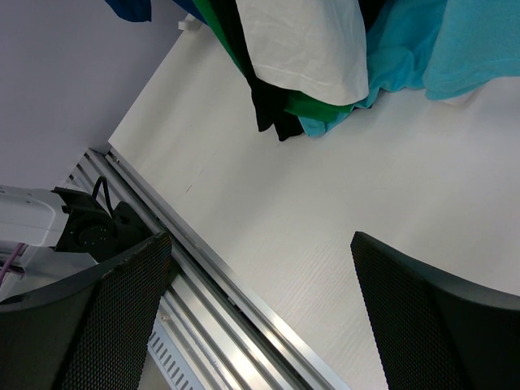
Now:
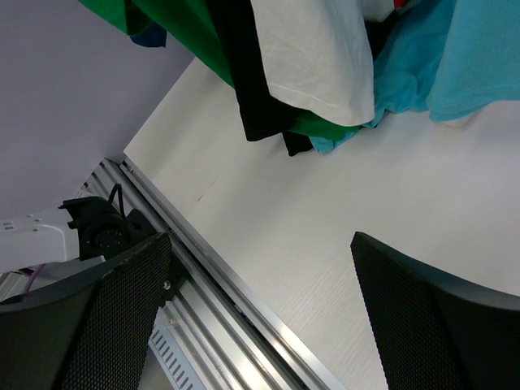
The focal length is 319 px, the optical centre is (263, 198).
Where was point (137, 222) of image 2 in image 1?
[125, 215]
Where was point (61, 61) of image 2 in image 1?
[33, 46]
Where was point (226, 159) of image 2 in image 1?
[214, 146]
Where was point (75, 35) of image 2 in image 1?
[46, 16]
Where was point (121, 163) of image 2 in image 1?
[106, 153]
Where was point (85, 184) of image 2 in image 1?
[70, 176]
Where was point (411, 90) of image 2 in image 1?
[407, 66]
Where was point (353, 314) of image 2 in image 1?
[350, 305]
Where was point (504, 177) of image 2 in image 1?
[507, 157]
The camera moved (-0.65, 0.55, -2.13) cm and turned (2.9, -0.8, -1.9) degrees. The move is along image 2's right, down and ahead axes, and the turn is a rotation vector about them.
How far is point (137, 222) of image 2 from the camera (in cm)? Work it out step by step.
Same point in image 1: (125, 215)
Lens distortion: small
Corrected for the turn = (125, 215) rotated by (-2.9, 0.8, 1.9) degrees = (129, 227)
Shift in x = 129 - 137 = -8 px, too small to triangulate
Estimated depth: about 57.1 cm
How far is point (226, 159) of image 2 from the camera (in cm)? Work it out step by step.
Same point in image 1: (214, 146)
Lens distortion: small
Corrected for the turn = (214, 146) rotated by (-2.9, 0.8, 1.9) degrees = (220, 161)
Shift in x = 220 - 226 = -6 px, too small to triangulate
Estimated depth: about 53.9 cm
